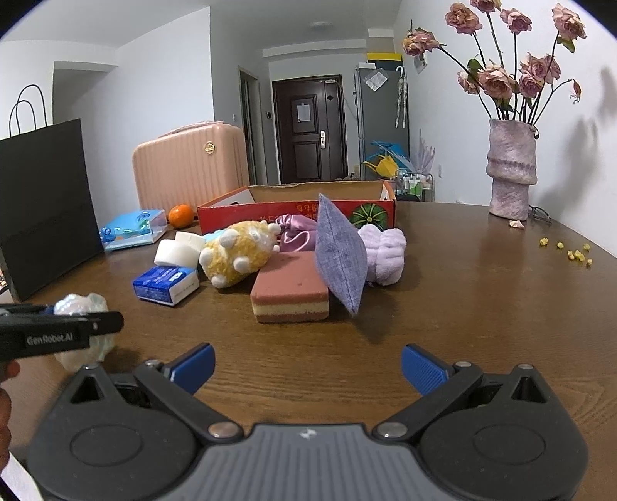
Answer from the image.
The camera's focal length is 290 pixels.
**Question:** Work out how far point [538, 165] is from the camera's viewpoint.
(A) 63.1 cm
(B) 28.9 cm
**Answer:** (A) 63.1 cm

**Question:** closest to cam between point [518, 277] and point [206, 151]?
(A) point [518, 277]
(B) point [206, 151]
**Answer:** (A) point [518, 277]

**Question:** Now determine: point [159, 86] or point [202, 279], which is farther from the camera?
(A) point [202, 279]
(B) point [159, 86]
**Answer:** (B) point [159, 86]

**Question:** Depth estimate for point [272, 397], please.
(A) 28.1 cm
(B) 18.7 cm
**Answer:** (B) 18.7 cm

